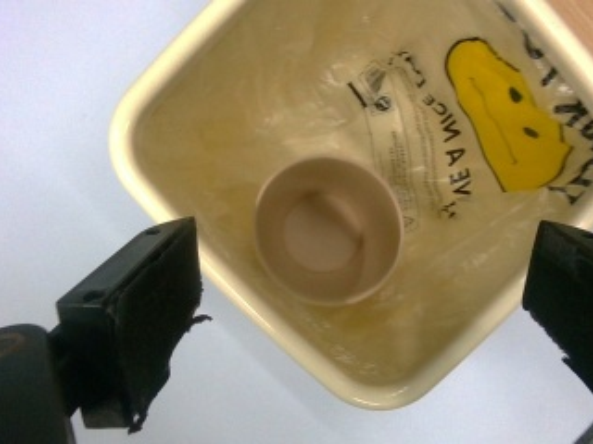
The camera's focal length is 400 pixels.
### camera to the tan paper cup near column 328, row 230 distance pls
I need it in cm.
About 28.0 centimetres from the camera.

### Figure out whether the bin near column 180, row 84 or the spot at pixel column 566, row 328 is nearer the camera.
It's the spot at pixel column 566, row 328.

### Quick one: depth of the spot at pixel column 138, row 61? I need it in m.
Close to 0.289 metres.

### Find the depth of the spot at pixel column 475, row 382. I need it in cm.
About 29.9 centimetres.

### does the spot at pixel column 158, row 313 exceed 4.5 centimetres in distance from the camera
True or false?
true

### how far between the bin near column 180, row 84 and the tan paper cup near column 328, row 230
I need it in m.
Roughly 0.153 metres in a straight line.

